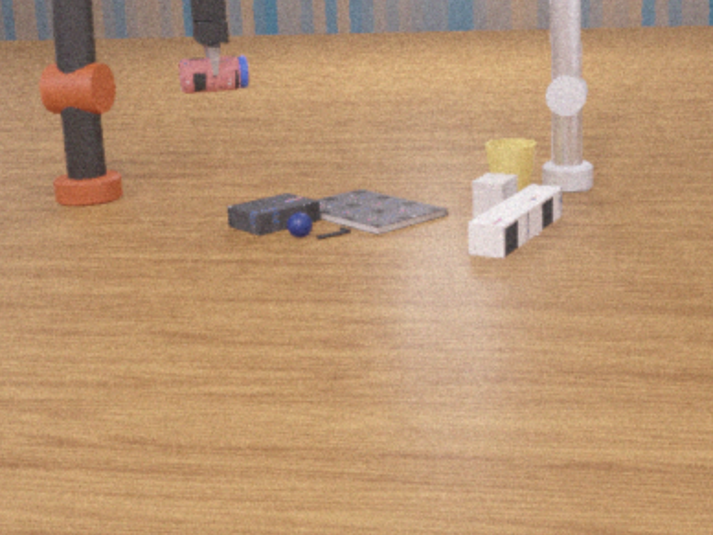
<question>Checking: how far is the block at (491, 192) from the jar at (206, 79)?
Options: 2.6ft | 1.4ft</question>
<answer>2.6ft</answer>
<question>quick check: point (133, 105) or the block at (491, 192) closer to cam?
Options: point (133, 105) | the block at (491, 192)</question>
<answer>the block at (491, 192)</answer>
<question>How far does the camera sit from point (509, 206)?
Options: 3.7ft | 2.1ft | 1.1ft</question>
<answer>3.7ft</answer>
